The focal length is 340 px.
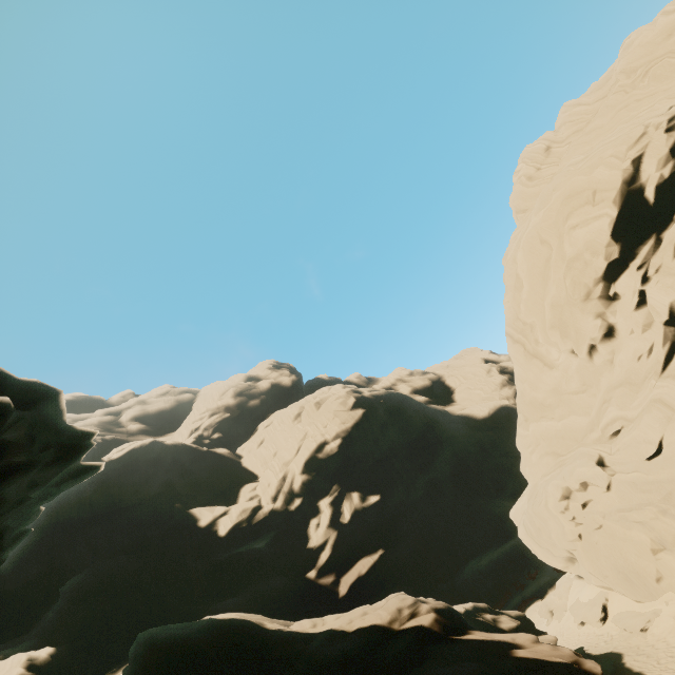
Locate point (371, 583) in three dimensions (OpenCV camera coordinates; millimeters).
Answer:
(4005, 28777, 39438)

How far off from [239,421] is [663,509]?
207 feet

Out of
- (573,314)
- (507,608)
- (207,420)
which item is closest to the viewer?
(573,314)

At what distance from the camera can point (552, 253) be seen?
78.6 feet

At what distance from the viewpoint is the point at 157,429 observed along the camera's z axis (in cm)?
7306

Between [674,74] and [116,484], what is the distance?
252 feet

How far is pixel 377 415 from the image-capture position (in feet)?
189

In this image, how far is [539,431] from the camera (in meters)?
25.7

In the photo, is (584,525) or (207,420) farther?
(207,420)

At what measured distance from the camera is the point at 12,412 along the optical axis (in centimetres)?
696

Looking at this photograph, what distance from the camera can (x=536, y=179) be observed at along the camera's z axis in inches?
1372

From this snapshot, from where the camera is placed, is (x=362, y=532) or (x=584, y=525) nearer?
(x=584, y=525)

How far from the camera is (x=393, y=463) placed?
5138 centimetres

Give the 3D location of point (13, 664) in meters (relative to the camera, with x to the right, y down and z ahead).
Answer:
(-24.25, 24.49, 25.23)

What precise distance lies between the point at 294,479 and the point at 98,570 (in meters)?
23.7

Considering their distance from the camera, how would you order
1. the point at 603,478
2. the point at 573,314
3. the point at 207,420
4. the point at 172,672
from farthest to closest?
the point at 207,420, the point at 573,314, the point at 603,478, the point at 172,672

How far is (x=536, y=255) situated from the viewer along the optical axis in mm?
25453

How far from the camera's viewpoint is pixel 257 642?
37.1ft

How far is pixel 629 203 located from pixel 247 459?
56433 millimetres

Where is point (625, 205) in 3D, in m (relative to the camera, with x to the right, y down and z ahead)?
(17.01, -7.81, 19.91)

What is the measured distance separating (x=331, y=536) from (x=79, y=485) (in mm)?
37234

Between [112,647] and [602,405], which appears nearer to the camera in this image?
[602,405]

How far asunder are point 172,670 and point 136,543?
40.9 m
